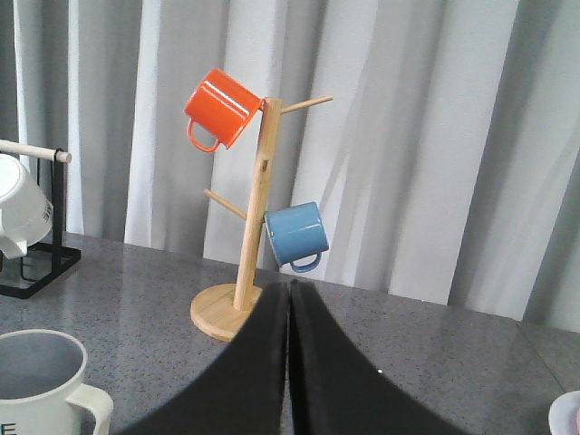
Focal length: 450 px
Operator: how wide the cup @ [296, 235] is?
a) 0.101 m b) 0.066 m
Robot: b
